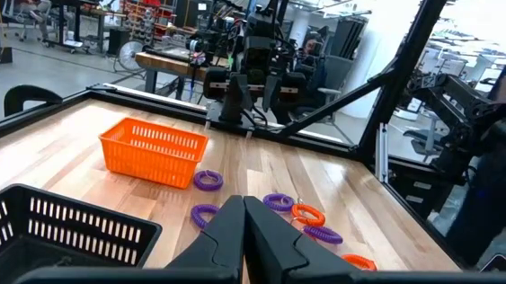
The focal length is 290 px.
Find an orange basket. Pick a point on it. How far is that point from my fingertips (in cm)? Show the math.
Where the fingertips would meet: pixel (247, 212), depth ≈ 11.0 cm
Orange basket: pixel (153, 152), depth ≈ 41.8 cm
Ahead = object depth − fingertip depth = 41.8 − 11.0 = 30.8 cm
Right of the fingertips ≈ -10.6 cm
Down from the fingertips ≈ -3.2 cm
Total distance = √(ahead² + right² + down²) = √(30.8² + (-10.6)² + (-3.2)²) = 32.7 cm
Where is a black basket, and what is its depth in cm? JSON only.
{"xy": [31, 229], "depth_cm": 29.3}
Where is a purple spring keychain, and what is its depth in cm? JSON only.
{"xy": [205, 174], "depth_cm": 50.7}
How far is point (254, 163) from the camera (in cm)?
61.0
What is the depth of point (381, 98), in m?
0.72
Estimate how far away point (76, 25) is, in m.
4.19
